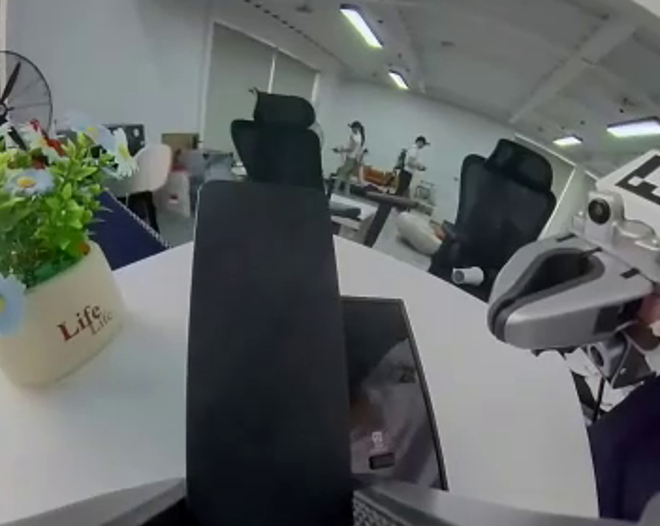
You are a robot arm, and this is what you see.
distance between the handset at 264,419 and pixel 424,186 = 495.7 cm
pixel 450,108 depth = 451.9 cm
greater camera distance (pixel 31,372, the handset at 264,419) = Pixel 31,372
pixel 414,290 distance from lens = 42.6 cm
farthest of pixel 264,316 and pixel 40,156 = Pixel 40,156
camera-to-pixel 452,190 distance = 454.0 cm
sensor-to-pixel 424,186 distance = 462.9 cm
pixel 40,156 distance from pixel 264,316 = 18.2 cm
